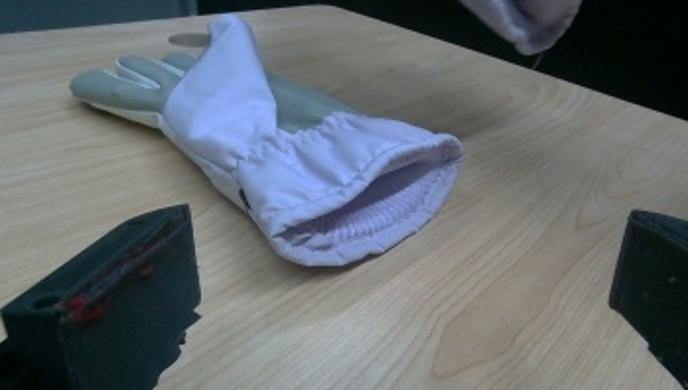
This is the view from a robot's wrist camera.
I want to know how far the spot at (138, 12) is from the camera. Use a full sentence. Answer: Seen from the camera, the spot at (138, 12) lies at a depth of 86.0 centimetres.
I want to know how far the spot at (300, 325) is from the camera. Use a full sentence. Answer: Seen from the camera, the spot at (300, 325) lies at a depth of 15.7 centimetres.
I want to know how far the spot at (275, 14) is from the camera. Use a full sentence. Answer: Seen from the camera, the spot at (275, 14) lies at a depth of 55.9 centimetres.
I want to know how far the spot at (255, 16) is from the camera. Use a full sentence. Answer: Seen from the camera, the spot at (255, 16) lies at a depth of 54.3 centimetres.
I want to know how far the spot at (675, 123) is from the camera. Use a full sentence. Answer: Seen from the camera, the spot at (675, 123) lies at a depth of 35.2 centimetres.
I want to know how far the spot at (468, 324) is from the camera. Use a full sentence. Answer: Seen from the camera, the spot at (468, 324) lies at a depth of 16.3 centimetres.
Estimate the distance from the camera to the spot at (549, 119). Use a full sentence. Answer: From the viewpoint of this photo, the spot at (549, 119) is 34.1 centimetres away.
